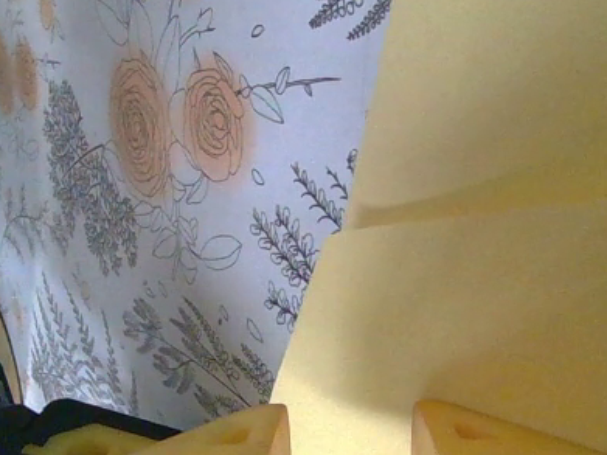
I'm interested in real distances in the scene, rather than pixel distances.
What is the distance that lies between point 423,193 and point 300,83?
3.8cm

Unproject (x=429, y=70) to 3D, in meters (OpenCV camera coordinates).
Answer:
(0.017, -0.022, 0.082)

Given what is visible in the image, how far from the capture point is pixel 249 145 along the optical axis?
130 millimetres

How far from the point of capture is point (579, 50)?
0.214 feet

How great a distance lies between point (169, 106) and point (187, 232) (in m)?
0.033

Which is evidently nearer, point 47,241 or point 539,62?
point 539,62

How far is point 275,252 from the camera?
5.12 inches

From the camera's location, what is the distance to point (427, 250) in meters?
0.086

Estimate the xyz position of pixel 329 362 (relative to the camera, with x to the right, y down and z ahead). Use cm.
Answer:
(0.5, 2.3, 10.3)

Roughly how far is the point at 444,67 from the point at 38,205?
9.19 inches

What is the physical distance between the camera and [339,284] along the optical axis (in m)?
0.099

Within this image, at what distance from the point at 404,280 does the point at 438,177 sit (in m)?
0.016

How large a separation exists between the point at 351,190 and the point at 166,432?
0.096 meters

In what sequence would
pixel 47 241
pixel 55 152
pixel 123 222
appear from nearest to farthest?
pixel 123 222 < pixel 55 152 < pixel 47 241

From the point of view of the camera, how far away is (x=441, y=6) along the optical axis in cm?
7.8

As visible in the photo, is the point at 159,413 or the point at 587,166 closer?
the point at 587,166

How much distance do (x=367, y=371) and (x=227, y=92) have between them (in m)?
0.069

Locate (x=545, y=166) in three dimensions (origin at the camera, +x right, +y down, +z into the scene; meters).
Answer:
(0.030, -0.007, 0.072)

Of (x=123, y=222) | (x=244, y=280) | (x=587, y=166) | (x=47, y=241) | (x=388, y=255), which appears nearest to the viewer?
(x=587, y=166)

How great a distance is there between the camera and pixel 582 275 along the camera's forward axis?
0.227 feet

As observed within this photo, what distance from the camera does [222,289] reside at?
15.2cm

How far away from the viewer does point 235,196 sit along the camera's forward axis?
139 mm

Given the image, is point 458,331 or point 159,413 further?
point 159,413
